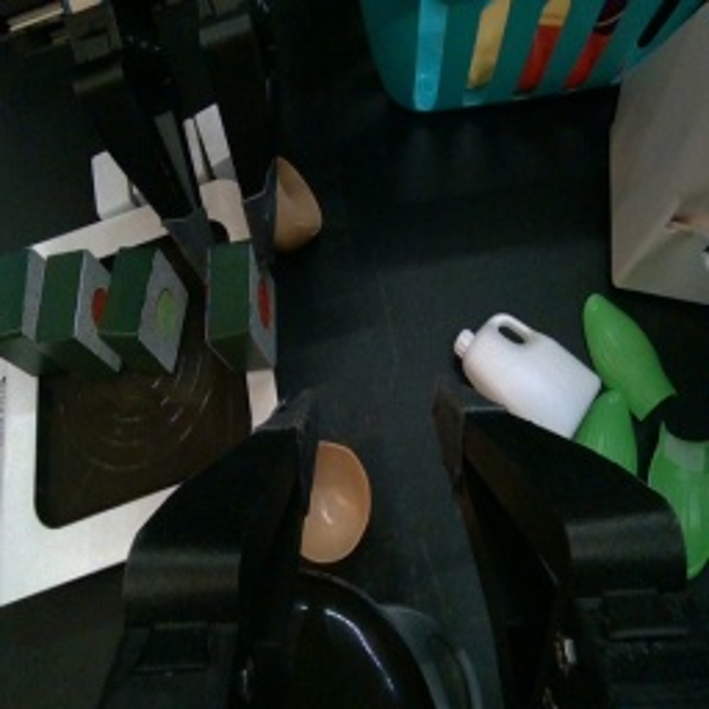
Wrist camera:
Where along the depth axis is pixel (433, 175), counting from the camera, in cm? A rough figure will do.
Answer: 30
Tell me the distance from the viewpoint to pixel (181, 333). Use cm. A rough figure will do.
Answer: 24
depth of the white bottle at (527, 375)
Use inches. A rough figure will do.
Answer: 9
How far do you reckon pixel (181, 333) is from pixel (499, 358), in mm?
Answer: 173
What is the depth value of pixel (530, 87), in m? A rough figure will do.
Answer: 0.27
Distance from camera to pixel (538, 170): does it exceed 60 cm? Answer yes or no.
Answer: no
